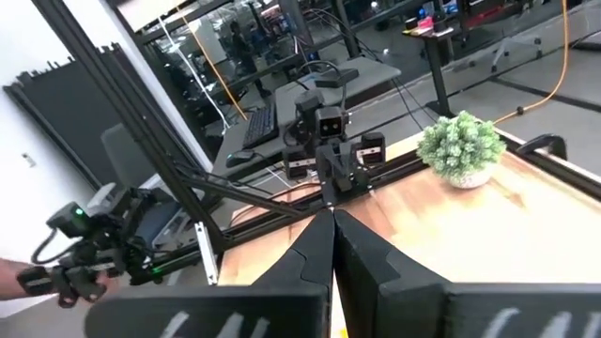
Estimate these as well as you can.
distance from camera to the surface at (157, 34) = 3345 millimetres
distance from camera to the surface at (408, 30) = 2560 millimetres
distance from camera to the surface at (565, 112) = 2021 millimetres
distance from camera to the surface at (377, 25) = 3434 millimetres
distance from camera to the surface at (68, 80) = 2702 millimetres
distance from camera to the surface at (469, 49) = 3355 millimetres
